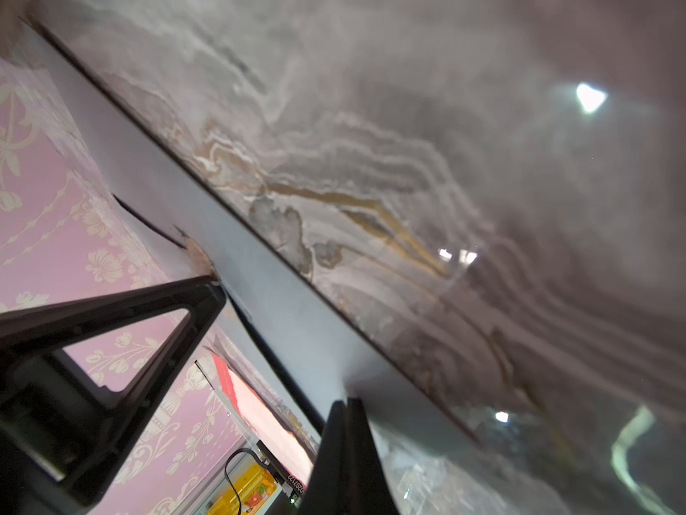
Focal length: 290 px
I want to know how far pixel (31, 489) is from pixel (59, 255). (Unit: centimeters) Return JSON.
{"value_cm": 42}
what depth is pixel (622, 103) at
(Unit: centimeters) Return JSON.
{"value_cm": 2}
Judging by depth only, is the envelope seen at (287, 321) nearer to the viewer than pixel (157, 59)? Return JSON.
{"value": false}
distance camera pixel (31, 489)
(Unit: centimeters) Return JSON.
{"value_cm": 9}
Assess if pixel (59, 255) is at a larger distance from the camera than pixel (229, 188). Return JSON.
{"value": true}
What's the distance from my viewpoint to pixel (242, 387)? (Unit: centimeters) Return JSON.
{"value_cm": 26}
